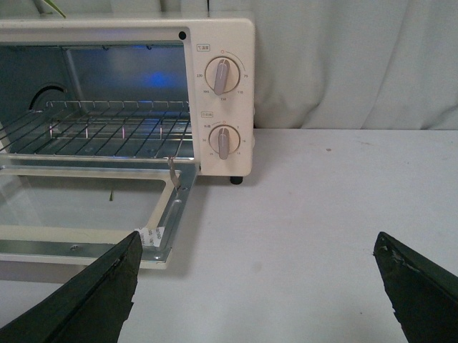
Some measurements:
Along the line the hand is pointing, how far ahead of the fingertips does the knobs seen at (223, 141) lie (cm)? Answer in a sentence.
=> The approach-axis offset between the TCP and the knobs seen at (223, 141) is 21.5 cm.
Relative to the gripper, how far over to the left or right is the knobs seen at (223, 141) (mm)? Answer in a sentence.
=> The left-right offset of the knobs seen at (223, 141) with respect to the end effector is 15 mm left.
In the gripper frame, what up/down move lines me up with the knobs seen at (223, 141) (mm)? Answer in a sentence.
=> The gripper's vertical error to the knobs seen at (223, 141), expressed in its own frame, is 56 mm down.
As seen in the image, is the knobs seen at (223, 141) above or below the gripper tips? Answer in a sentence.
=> The knobs seen at (223, 141) appears above the gripper tips in the image.
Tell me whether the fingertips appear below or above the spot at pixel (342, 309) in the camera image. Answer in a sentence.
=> In the camera image, the fingertips are above the spot at pixel (342, 309).
